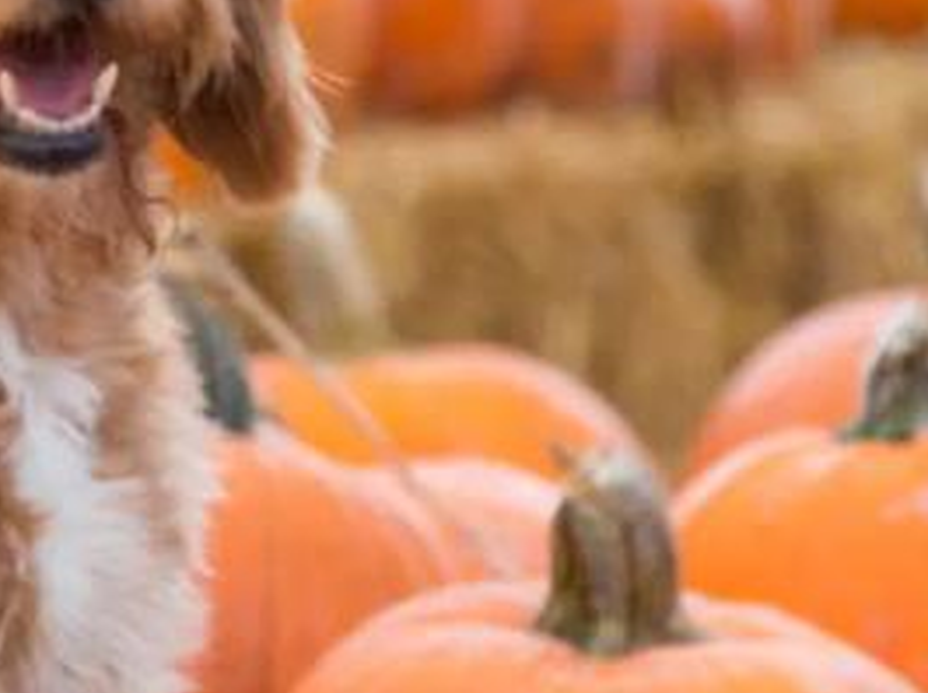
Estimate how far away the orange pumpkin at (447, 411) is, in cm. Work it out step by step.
Edges: (256, 392), (628, 423)
True size ≈ 37.6 cm
Size in the image = √((628 − 256)² + (423 − 392)²) = 373 px
Focal length ≈ 3900 px
Depth = focal length × true size ÷ size in the image = 3900 × 37.6 ÷ 373 = 393.1 cm
